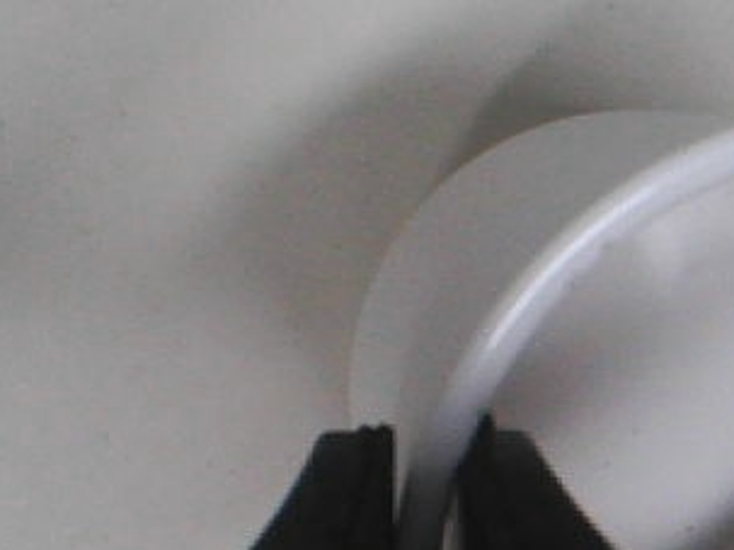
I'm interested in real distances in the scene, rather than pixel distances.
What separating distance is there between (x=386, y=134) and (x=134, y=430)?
2.58 inches

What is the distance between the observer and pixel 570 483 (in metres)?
0.200

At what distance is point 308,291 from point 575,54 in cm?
6.2

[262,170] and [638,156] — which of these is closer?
[638,156]

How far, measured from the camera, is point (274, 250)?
203 millimetres

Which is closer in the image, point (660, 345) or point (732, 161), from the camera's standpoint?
point (732, 161)

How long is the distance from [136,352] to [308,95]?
5.2cm

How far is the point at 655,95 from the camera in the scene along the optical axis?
0.207 meters

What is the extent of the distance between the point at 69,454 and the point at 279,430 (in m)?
0.035

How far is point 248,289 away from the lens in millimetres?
203

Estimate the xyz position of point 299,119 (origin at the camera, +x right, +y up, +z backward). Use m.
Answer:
(-0.012, 0.027, -0.203)

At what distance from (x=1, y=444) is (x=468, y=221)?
0.085m

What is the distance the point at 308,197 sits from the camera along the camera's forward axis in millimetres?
204

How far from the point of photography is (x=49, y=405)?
0.201m

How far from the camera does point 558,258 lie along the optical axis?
0.346 ft

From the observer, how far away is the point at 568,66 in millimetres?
206

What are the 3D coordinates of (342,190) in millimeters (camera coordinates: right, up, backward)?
(-4, 15, -204)

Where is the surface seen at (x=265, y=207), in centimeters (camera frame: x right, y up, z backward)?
(-1.7, 1.2, -20.3)

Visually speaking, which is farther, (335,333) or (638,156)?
(335,333)

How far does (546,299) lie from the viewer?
0.106 metres

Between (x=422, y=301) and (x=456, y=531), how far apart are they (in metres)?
0.083
